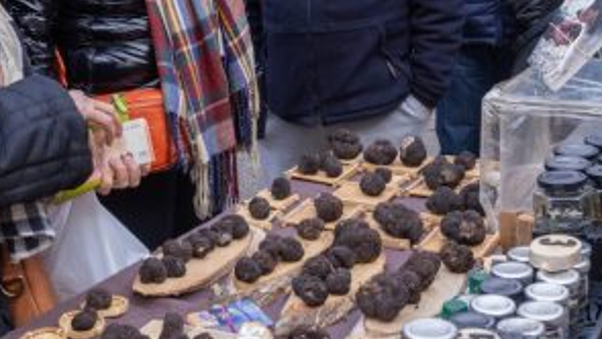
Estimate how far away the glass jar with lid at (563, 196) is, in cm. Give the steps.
Edge pixels: (563, 168), (563, 232)
Real size ≈ 10.3 cm
Apparent size = 232 − 168 = 64 px
Focal length ≈ 1060 px
Depth = focal length × real size ÷ apparent size = 1060 × 10.3 ÷ 64 = 170.6 cm
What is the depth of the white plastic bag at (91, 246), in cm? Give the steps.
Edge pixels: (56, 295), (146, 247)
Real size ≈ 23.5 cm
Apparent size = √((146 − 56)² + (295 − 247)²) = 102 px
Depth = focal length × real size ÷ apparent size = 1060 × 23.5 ÷ 102 = 244.2 cm
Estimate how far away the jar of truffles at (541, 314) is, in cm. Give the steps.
Edge pixels: (518, 305), (567, 335)
Real size ≈ 7.3 cm
Apparent size = √((567 − 518)² + (335 − 305)²) = 57 px
Depth = focal length × real size ÷ apparent size = 1060 × 7.3 ÷ 57 = 135.8 cm
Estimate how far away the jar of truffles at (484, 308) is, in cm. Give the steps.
Edge pixels: (455, 315), (513, 314)
Real size ≈ 7.6 cm
Apparent size = √((513 − 455)² + (315 − 314)²) = 58 px
Depth = focal length × real size ÷ apparent size = 1060 × 7.6 ÷ 58 = 138.9 cm
